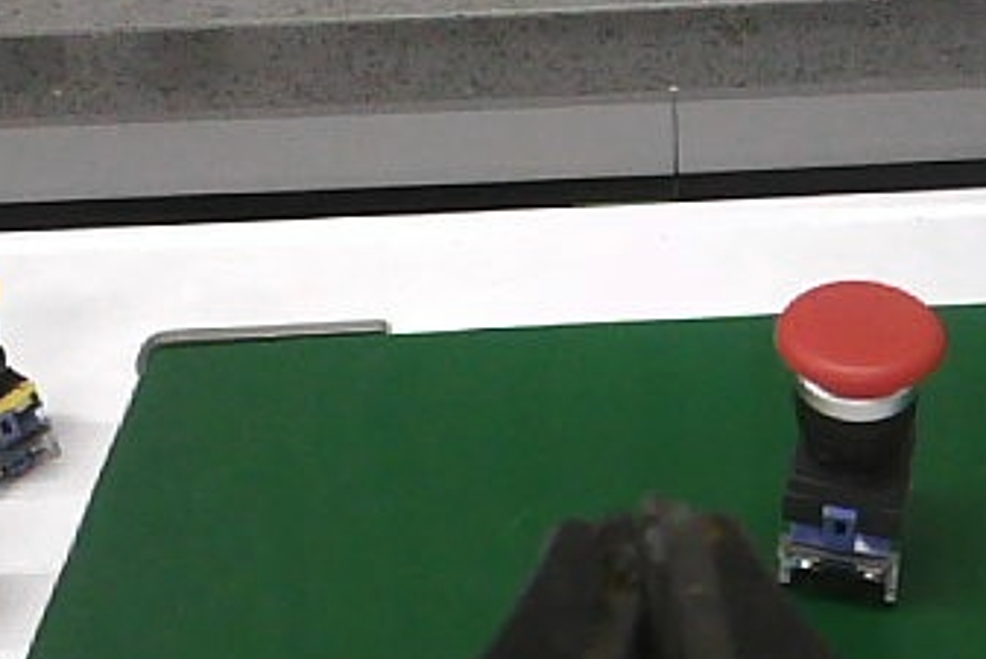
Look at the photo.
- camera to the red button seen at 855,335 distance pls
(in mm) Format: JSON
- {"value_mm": 333}
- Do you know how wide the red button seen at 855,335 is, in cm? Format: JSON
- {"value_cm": 3.9}
